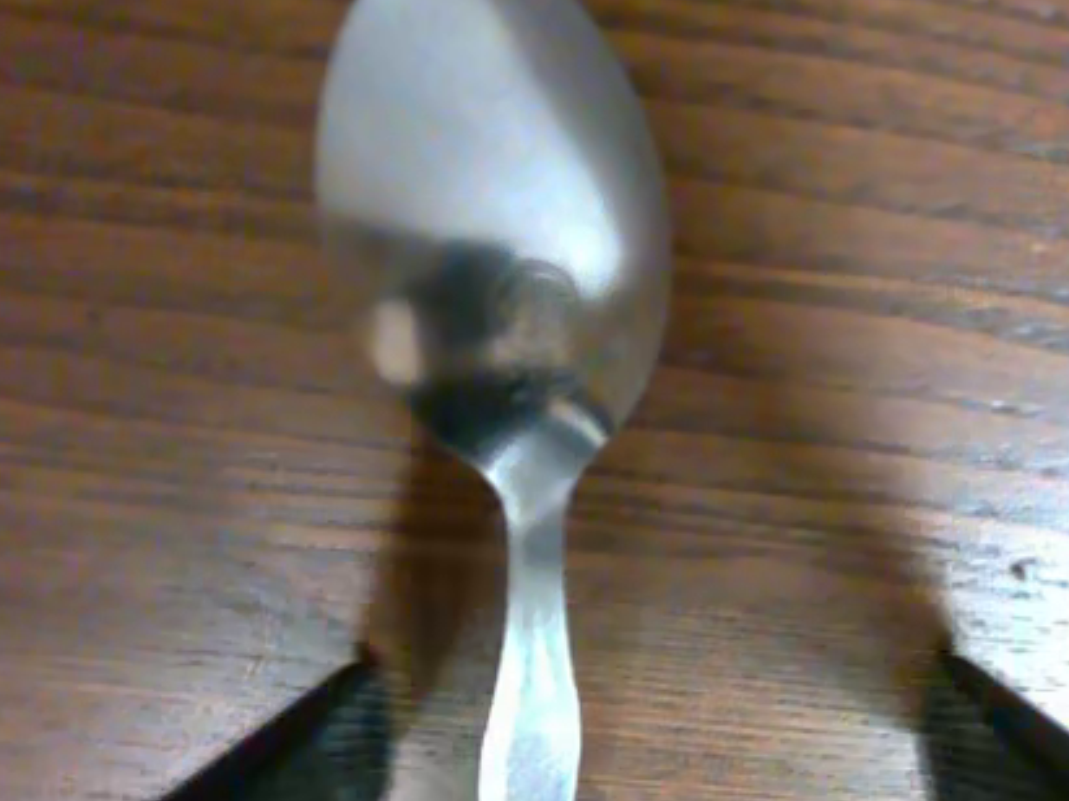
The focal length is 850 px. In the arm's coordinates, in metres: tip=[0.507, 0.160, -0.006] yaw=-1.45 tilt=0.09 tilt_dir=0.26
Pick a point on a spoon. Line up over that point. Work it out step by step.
Spoon: at (490, 185)
Spot straight below the gripper: (655, 694)
Gap right in the picture ≈ -0.013 m
Gap up in the picture ≈ 0.058 m
Picture right, in the arm's axes = (cos(yaw), sin(yaw)) = (cos(-1.45), sin(-1.45)) = (0.121, -0.993)
Picture up, in the arm's axes = (-sin(yaw), cos(yaw)) = (0.993, 0.121)
Move = gap right × picture right + gap up × picture up = -0.013 × (0.121, -0.993) + 0.058 × (0.993, 0.121) = (0.056, 0.020) m
New position = tip + move = (0.507, 0.160) + (0.056, 0.020) = (0.563, 0.180) m
Distance to move = √(0.056² + 0.020²) = 0.059 m
Lined up to begin with (within 0.02 m)? 0.059 ≥ 0.02, so no
